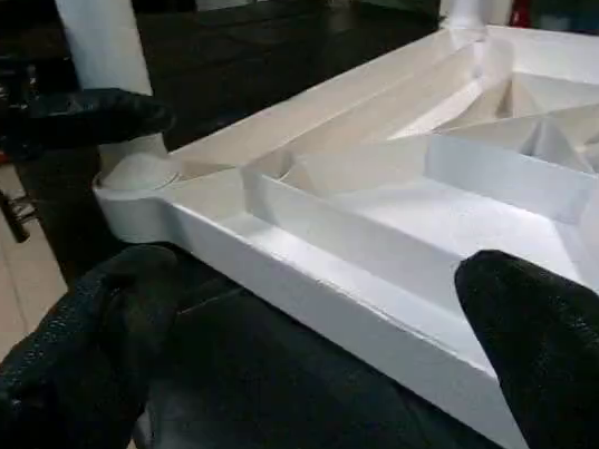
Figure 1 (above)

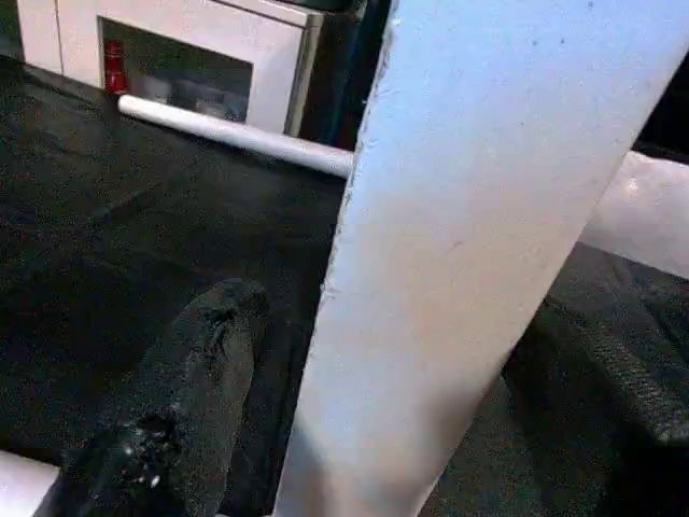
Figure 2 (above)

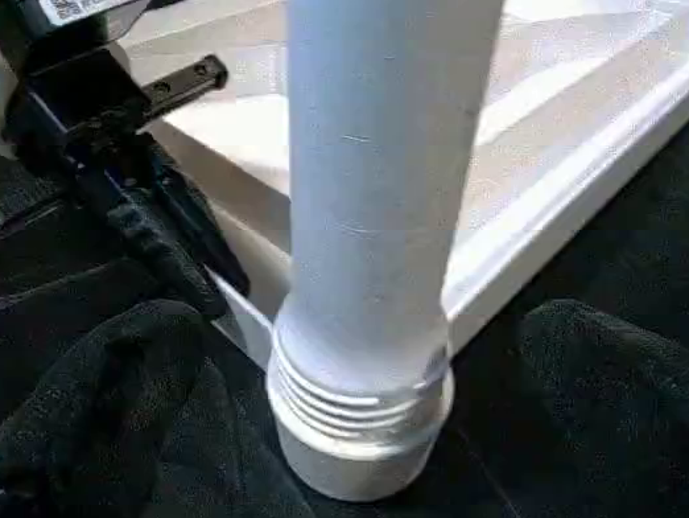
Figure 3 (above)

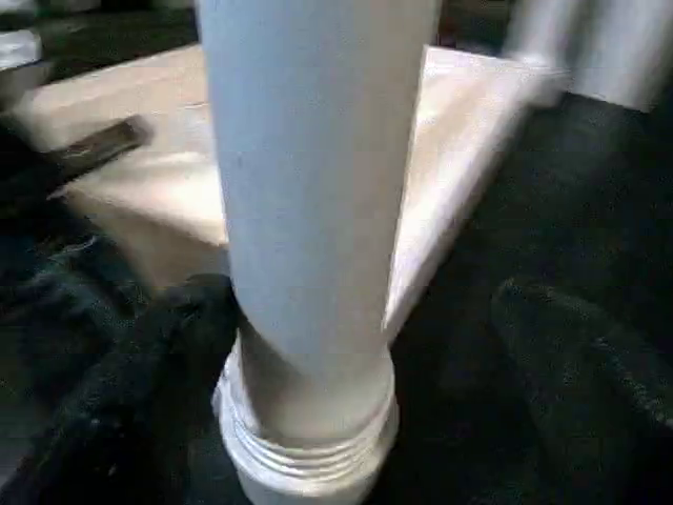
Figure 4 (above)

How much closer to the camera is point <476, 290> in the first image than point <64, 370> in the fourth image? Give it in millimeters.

94mm

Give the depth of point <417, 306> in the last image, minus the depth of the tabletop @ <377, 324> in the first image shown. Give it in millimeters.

68mm

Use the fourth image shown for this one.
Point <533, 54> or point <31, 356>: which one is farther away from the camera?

point <533, 54>

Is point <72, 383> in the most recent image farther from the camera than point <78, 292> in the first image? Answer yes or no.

yes

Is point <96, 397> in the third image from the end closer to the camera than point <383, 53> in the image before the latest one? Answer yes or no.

no

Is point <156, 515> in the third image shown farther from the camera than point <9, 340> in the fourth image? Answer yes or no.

no

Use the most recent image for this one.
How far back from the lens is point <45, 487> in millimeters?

50mm

